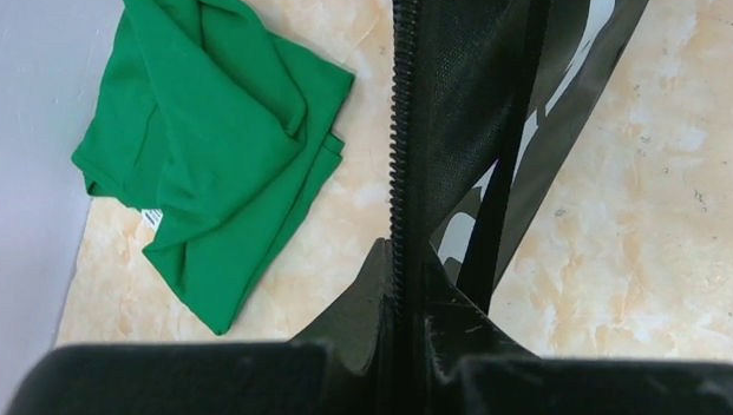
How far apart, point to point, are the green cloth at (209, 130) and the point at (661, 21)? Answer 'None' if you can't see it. 29.0 centimeters
